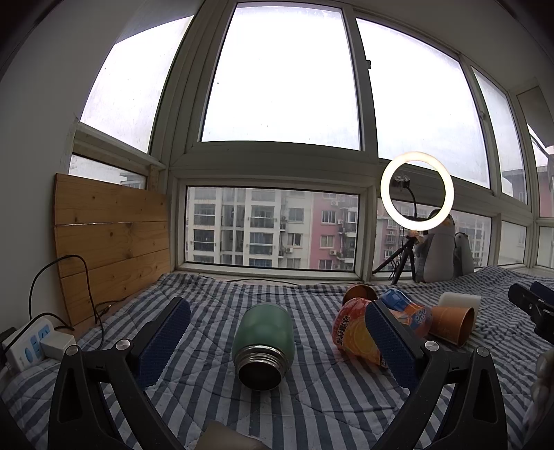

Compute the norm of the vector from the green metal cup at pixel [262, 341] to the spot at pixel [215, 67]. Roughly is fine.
934 millimetres
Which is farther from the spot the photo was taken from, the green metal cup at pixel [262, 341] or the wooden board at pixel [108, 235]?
the wooden board
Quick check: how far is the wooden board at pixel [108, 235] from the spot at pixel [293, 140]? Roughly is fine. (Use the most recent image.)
630 millimetres
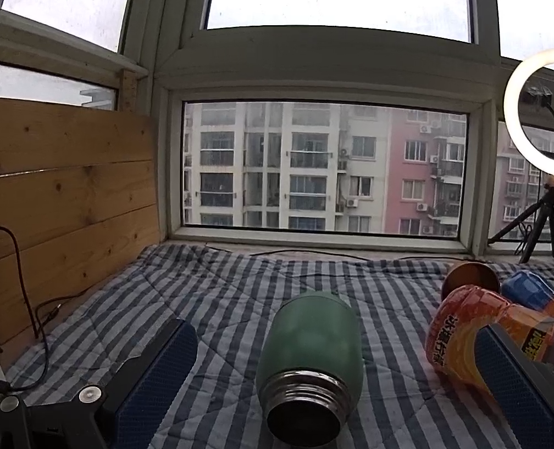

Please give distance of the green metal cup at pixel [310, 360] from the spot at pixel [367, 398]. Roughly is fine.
84 millimetres
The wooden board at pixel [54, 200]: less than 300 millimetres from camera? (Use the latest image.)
no
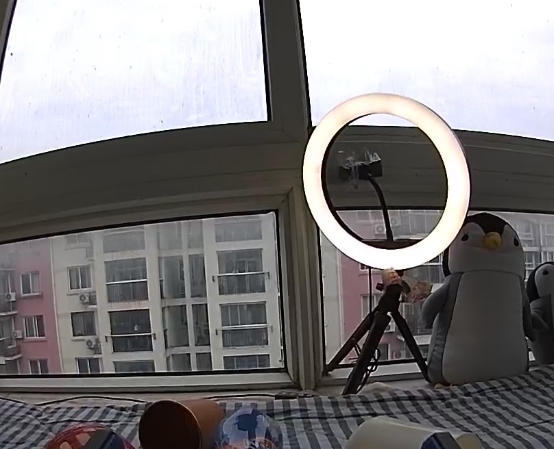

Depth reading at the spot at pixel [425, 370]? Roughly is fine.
647 millimetres
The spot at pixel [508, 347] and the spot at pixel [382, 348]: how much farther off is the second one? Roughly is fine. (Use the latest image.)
97 millimetres
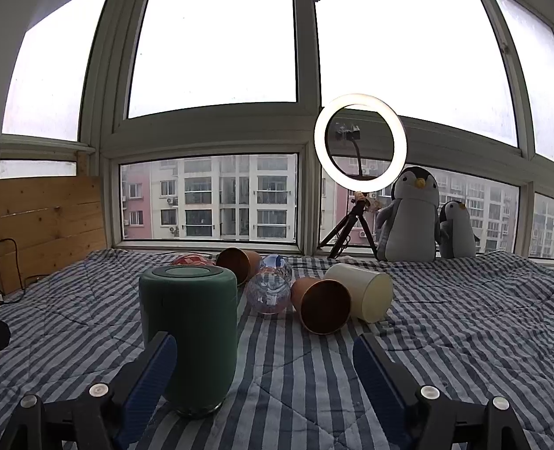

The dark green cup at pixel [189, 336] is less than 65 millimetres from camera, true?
no
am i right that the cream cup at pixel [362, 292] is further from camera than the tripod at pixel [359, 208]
no
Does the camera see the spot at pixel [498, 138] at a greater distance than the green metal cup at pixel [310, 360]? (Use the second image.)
yes
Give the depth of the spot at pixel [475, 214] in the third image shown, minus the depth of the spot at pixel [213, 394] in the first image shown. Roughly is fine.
502 millimetres
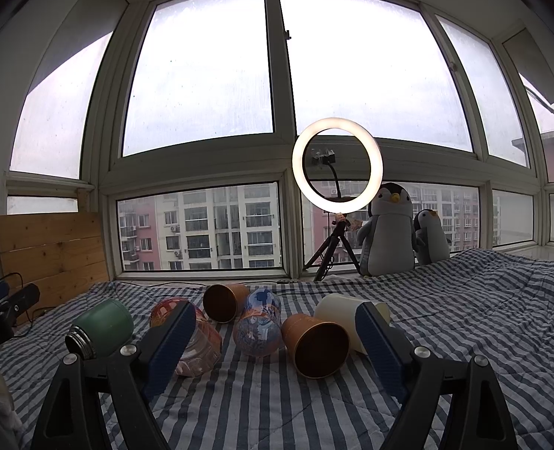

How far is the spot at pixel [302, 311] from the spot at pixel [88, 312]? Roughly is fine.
383 millimetres
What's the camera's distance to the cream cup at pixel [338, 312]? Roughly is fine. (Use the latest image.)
279 millimetres
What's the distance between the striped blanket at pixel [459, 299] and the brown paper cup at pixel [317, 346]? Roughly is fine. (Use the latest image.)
341 millimetres
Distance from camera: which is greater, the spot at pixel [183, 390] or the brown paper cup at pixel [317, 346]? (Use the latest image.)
the brown paper cup at pixel [317, 346]
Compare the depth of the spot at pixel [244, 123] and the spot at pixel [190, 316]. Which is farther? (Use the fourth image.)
the spot at pixel [244, 123]
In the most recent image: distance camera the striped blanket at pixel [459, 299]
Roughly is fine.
346 millimetres
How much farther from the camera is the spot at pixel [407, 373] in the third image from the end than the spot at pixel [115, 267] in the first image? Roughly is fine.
289 millimetres
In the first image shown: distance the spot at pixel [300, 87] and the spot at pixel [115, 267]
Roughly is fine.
831 millimetres
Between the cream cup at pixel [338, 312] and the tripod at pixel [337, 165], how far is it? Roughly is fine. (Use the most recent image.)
478 millimetres
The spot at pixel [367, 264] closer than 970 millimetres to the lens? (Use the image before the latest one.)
yes
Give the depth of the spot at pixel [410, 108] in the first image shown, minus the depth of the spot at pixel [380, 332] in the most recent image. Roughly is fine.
607 millimetres
